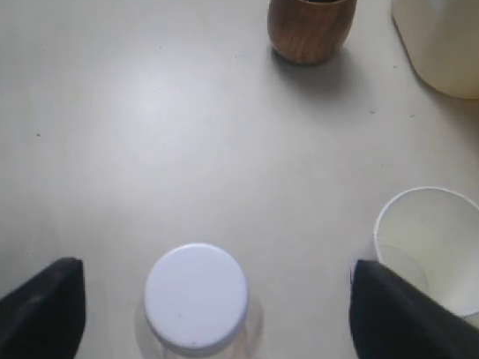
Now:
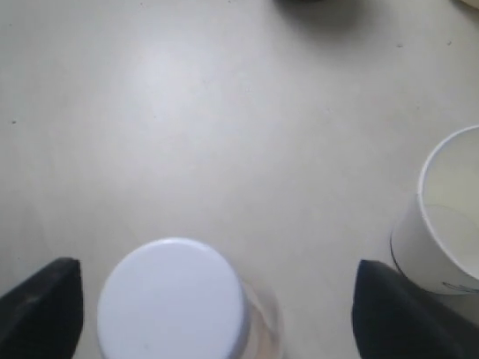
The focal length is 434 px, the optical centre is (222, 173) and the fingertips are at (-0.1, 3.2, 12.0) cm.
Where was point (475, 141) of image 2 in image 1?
[422, 200]
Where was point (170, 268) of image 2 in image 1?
[197, 264]
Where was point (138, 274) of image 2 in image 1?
[174, 267]
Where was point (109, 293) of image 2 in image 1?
[154, 278]
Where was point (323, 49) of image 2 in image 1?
[310, 107]
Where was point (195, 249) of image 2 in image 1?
[215, 252]
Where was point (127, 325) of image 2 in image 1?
[166, 301]
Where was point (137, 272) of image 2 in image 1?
[174, 266]
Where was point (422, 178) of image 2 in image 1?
[378, 223]
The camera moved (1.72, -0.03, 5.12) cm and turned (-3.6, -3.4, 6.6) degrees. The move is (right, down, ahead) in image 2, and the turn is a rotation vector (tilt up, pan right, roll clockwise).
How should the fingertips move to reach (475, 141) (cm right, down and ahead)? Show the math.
In image 1: (422, 200)
Lens distortion: small
Corrected for the turn = (422, 200) rotated by (3.6, 3.4, -6.6) degrees = (454, 148)
Parallax in x = 454 - 475 = -21 px
Pixels from centre = 454 - 222 = 232 px
Depth = (focal length * move right - pixels from centre * move ahead) / parallax = (434 * 1.72 - 232 * 5.12) / (-21) = (746.48 - 1187.84) / (-21) = -441.36 / (-21) = 21.0 cm
Right of the camera ≈ 12.0 cm
Down from the camera ≈ -1.5 cm
Offset = (right, down, depth) - fingertips = (12.0, -1.5, 21.0) - (-0.1, 3.2, 12.0) = (12.1, -4.7, 9.0) cm
Between the fingers? no
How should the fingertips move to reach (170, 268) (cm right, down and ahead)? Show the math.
In image 1: (197, 264)
Lens distortion: small
Corrected for the turn = (197, 264) rotated by (3.6, 3.4, -6.6) degrees = (232, 237)
Parallax in x = 232 - 170 = 62 px
Pixels from centre = 232 - 222 = 10 px
Depth = (focal length * move right - pixels from centre * move ahead) / parallax = (434 * 1.72 - 10 * 5.12) / 62 = (746.48 - 51.2) / 62 = 695.28 / 62 = 11.2 cm
Right of the camera = (x - centre x) * depth / focal length = (170 - 222) * 11.2 / 434 = -1.3 cm
Down from the camera = (y - centre y) * depth / focal length = (268 - 173) * 11.2 / 434 = 2.5 cm
Offset = (right, down, depth) - fingertips = (-1.3, 2.5, 11.2) - (-0.1, 3.2, 12.0) = (-1.2, -0.7, -0.8) cm
Between the fingers? yes
